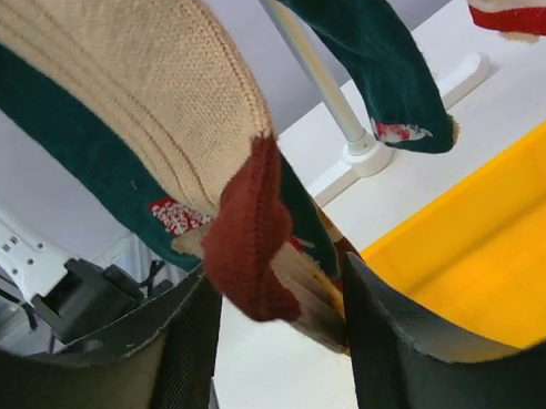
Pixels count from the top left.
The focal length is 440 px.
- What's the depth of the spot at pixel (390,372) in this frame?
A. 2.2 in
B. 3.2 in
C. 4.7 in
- B. 3.2 in
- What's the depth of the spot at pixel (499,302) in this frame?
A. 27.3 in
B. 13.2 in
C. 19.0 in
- B. 13.2 in
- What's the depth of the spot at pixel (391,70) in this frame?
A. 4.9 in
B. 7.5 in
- B. 7.5 in
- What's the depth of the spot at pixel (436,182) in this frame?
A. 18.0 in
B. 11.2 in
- A. 18.0 in
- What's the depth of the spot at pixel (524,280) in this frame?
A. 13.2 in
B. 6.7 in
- A. 13.2 in
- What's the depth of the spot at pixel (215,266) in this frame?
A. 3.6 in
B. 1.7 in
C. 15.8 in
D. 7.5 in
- A. 3.6 in
